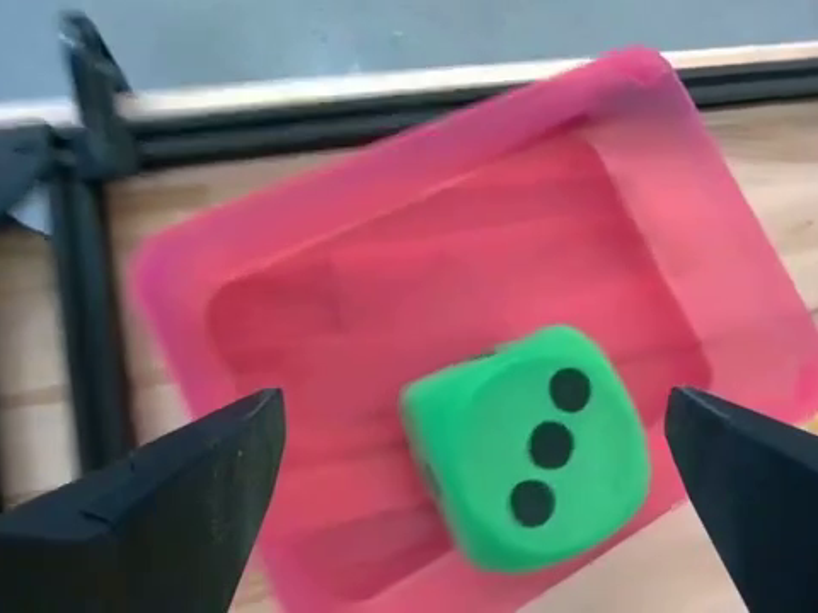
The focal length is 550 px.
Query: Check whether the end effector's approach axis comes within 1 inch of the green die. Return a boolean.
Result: false
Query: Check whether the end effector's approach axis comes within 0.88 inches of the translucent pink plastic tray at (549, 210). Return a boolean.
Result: false
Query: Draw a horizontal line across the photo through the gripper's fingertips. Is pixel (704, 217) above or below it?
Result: Pixel (704, 217) appears above the gripper's fingertips in the photo.
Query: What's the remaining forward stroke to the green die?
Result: The green die: 3.1 inches.
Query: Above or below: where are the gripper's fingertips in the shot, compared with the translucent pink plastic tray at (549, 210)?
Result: The gripper's fingertips appear below the translucent pink plastic tray at (549, 210) in the shot.
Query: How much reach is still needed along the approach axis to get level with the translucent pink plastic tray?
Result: Estimated 8.3 inches.
